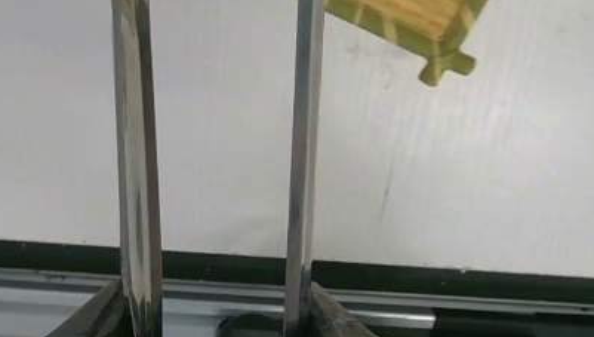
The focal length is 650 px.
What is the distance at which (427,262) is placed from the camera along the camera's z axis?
376mm

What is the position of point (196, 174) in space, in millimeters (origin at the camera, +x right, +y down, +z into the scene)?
(-54, 3, 341)

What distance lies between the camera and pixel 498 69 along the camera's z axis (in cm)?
32.2

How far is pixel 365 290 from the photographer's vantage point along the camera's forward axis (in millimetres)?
393

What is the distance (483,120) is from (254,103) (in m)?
0.115

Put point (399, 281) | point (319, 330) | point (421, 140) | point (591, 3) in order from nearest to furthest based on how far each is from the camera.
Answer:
point (319, 330) → point (591, 3) → point (421, 140) → point (399, 281)

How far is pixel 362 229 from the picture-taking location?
0.363 m

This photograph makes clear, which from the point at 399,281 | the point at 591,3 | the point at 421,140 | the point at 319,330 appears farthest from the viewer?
the point at 399,281

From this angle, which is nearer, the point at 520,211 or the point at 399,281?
the point at 520,211

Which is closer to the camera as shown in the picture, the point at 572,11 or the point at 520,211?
the point at 572,11

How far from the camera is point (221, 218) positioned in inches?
13.99

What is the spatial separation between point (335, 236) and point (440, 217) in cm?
5.8

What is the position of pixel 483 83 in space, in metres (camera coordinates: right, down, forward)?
(0.089, -0.040, 0.325)

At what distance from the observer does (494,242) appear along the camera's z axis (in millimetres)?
371

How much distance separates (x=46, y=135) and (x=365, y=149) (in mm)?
166

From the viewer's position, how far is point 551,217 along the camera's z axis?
0.364 meters

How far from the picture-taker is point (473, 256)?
1.230 ft

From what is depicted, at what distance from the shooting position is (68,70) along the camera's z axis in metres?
0.310

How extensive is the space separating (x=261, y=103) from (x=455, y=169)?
0.355ft

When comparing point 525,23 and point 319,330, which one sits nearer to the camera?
point 319,330

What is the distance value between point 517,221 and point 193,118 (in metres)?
0.185

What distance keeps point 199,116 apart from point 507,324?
0.229 meters

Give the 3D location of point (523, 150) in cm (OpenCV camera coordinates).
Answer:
(11.4, -0.8, 34.3)
